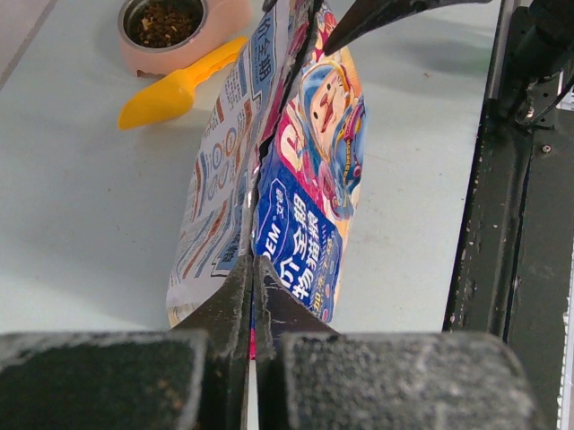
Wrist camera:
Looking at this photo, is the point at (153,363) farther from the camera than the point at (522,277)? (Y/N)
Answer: N.
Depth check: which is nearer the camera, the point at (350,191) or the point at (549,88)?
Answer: point at (350,191)
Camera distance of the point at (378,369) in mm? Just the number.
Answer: 33
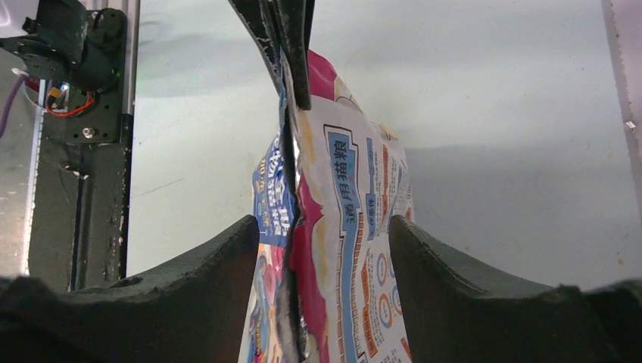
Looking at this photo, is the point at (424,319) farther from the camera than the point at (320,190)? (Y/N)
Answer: N.
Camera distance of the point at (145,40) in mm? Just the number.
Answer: 474
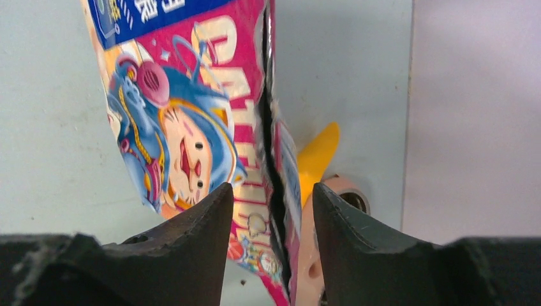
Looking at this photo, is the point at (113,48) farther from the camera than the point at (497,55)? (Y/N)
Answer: N.
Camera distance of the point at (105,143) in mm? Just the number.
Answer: 341
